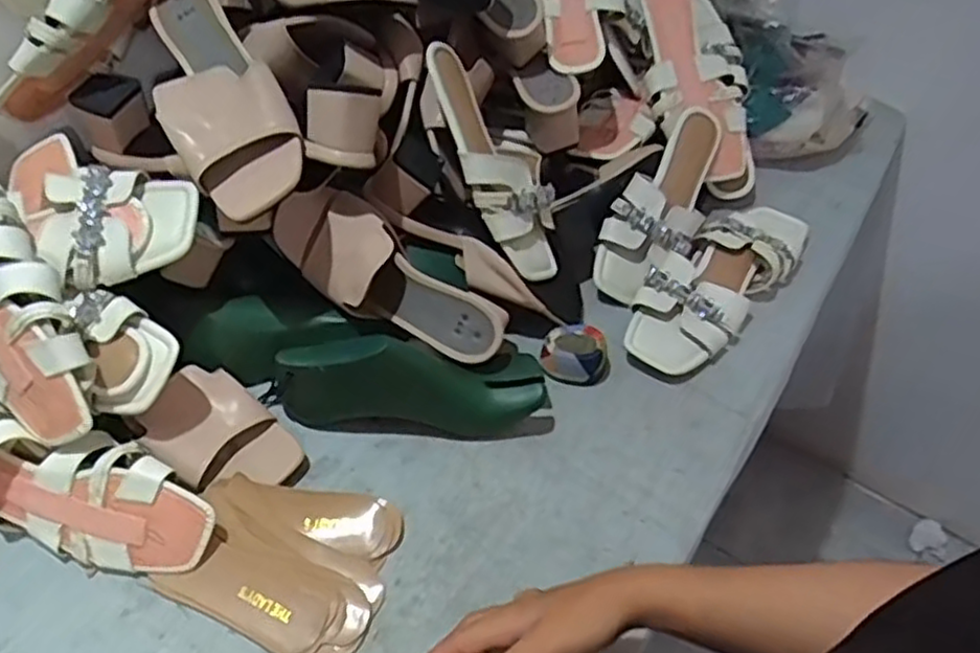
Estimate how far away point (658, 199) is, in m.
0.756
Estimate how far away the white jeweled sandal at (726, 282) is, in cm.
77.8
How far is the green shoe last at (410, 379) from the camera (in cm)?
65.2
